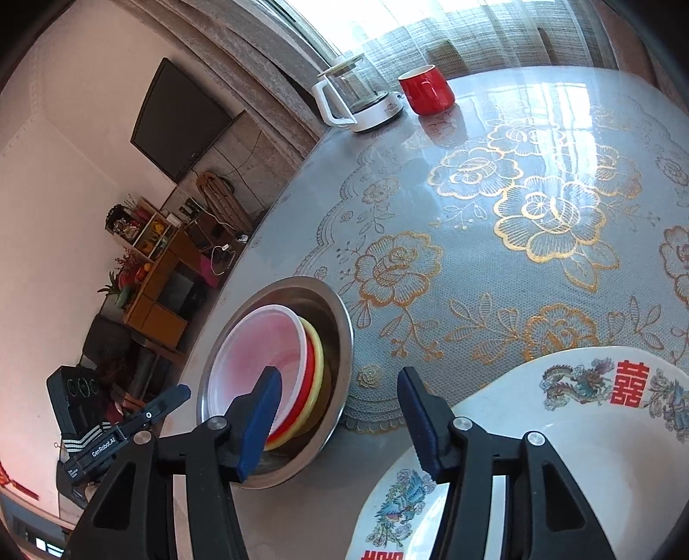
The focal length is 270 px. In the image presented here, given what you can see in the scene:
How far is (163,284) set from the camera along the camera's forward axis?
227.8 centimetres

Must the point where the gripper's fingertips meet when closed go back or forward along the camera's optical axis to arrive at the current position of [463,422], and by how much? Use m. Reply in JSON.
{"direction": "back", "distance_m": 0.056}

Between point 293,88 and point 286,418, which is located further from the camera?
point 293,88

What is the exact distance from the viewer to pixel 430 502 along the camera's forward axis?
0.306ft

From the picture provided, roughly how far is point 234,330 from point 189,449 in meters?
0.179

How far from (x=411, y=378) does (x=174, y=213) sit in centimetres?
289.9

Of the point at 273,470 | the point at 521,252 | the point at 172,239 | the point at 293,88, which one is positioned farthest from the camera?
the point at 172,239

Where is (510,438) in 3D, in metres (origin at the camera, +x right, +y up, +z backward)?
(0.058, -0.047, -0.067)

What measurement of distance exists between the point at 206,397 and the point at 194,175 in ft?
6.540

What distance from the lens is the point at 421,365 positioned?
180 mm

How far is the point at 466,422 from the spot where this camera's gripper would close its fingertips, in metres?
0.069

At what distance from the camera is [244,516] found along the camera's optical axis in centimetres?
18.0

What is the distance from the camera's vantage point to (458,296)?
0.626 ft

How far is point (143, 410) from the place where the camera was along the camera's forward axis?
17.3 centimetres

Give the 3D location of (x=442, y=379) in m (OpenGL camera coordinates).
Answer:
(0.071, -0.054, -0.165)

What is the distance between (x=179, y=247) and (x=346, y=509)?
281.9cm

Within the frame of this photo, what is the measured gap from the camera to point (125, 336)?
2.099 m

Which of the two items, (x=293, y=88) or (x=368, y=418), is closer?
(x=368, y=418)

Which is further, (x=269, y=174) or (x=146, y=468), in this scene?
(x=269, y=174)

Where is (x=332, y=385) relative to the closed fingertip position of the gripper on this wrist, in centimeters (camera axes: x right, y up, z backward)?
(-0.5, -1.9, -3.8)

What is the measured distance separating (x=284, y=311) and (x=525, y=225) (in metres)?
0.216

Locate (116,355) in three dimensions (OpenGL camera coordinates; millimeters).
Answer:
(-2312, -569, -1992)

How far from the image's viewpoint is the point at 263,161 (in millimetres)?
1361

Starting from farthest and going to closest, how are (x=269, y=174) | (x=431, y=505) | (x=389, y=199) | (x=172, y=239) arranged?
(x=172, y=239) > (x=269, y=174) > (x=389, y=199) > (x=431, y=505)

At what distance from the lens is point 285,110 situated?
91.1 centimetres

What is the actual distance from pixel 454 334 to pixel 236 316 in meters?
0.204

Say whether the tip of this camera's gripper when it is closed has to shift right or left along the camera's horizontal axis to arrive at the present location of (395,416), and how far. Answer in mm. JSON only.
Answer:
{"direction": "right", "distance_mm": 38}
